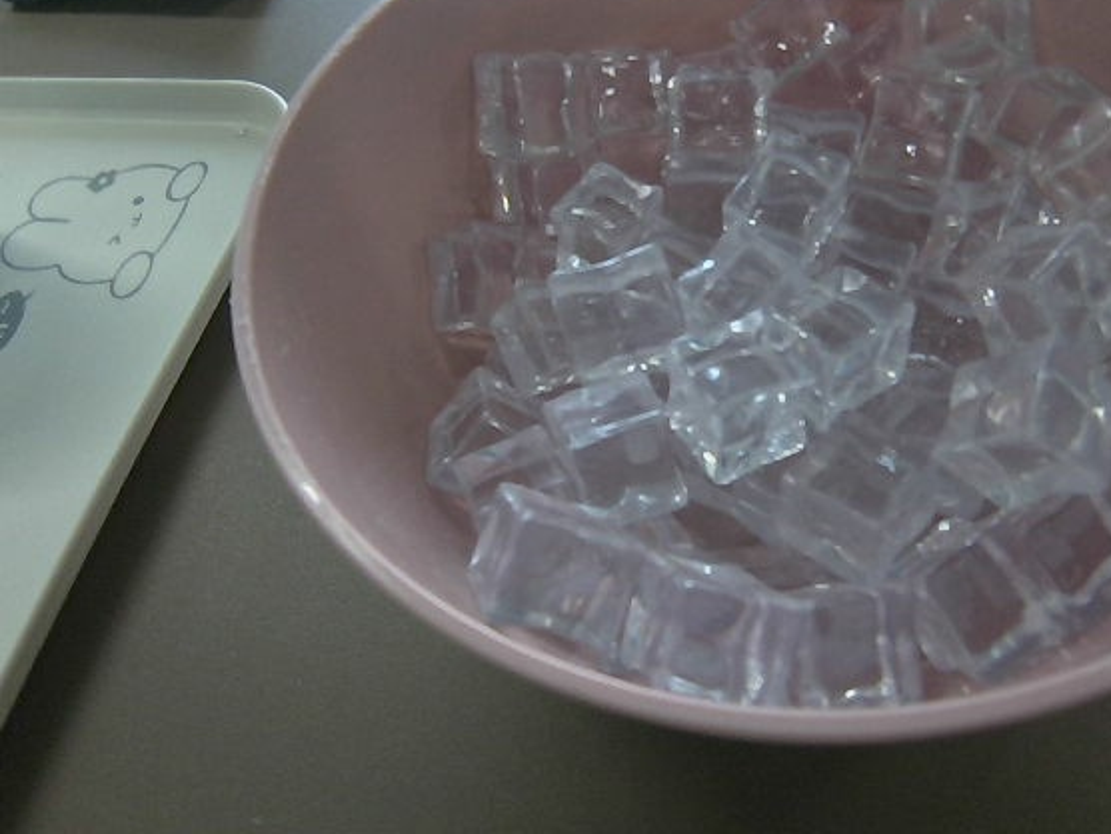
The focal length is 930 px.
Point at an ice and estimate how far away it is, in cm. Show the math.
Position in the image: (610, 433)
Edge pixels: (595, 382), (635, 519)
Size in the image = √((635 - 595)² + (519 - 382)²) = 143 px
True size ≈ 2.8 cm
Depth = focal length × true size / size in the image = 930 × 2.8 / 143 = 18.2 cm
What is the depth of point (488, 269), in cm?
22.1
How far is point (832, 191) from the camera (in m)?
0.208
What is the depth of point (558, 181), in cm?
22.8
